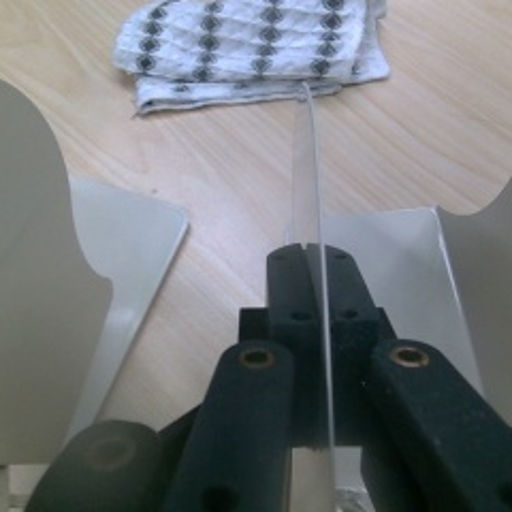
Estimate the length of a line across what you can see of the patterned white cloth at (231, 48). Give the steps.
Physical size ≈ 16.7 cm
Endpoints: (113, 60), (377, 35)
Size in pixels = sqrt((377 - 113)^2 + (60 - 35)^2) = 265 px
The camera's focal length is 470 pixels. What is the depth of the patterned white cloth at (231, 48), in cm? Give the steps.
Depth = focal length * physical size / size in pixels = 470 * 16.7 / 265 = 29.6 cm
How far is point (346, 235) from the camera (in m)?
0.25
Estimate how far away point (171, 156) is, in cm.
27.2
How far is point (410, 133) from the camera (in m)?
0.28
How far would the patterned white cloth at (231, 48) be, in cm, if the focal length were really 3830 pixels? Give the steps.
Depth = focal length * physical size / size in pixels = 3830 * 16.7 / 265 = 241.4 cm
